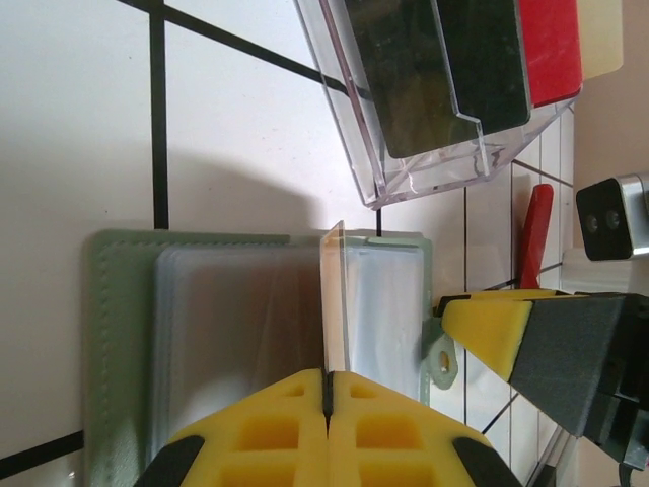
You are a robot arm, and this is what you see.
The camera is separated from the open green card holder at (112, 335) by 3.5 inches.
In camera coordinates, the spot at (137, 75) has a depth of 3.7 inches.
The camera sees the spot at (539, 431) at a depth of 16.5 inches.
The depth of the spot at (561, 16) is 6.0 inches.
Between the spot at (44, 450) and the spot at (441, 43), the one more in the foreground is the spot at (44, 450).
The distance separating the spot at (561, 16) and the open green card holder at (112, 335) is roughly 7.4 inches.
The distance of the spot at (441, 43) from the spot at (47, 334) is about 5.4 inches.
